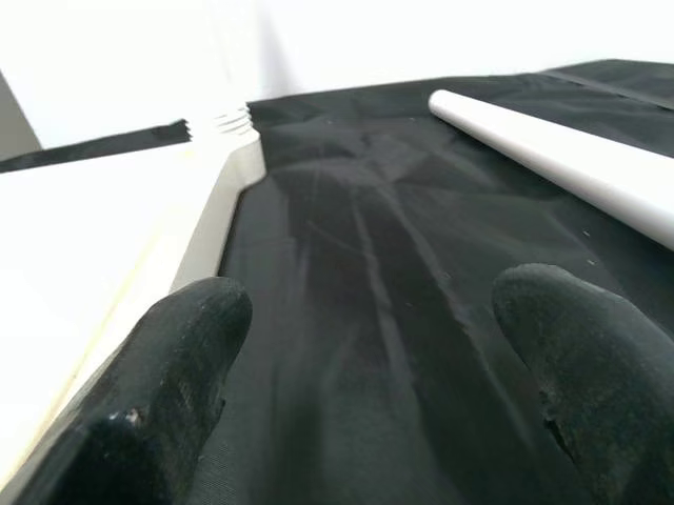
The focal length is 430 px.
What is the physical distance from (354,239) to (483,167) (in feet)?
0.369

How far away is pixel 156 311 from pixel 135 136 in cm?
43.5

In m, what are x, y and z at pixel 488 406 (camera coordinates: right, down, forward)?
(0.045, 0.048, 0.127)

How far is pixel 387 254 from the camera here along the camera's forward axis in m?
0.204

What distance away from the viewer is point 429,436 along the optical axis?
12.3 cm

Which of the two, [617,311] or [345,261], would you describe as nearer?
[617,311]

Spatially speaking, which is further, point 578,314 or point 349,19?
point 349,19

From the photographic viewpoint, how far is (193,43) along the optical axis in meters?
0.452

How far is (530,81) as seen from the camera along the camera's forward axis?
0.455m

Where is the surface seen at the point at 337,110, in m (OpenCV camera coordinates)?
(0.002, -0.135, 0.432)

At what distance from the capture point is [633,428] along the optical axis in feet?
0.202

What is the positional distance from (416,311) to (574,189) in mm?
123

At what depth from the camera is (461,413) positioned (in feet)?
0.415

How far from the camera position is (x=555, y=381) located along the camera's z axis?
0.255 feet

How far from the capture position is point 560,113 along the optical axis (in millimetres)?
350

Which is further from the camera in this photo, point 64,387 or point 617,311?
point 64,387

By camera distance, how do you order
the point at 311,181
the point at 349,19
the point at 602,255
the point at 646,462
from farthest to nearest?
the point at 349,19 > the point at 311,181 > the point at 602,255 > the point at 646,462

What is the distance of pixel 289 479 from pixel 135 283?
0.092 m

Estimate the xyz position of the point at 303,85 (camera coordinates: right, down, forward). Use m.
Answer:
(-0.037, -0.181, 0.488)

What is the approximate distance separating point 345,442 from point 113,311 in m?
0.089

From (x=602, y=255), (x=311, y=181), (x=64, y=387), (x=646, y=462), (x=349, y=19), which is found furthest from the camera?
(x=349, y=19)

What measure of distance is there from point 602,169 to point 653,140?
0.108m

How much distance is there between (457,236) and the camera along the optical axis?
0.678 feet
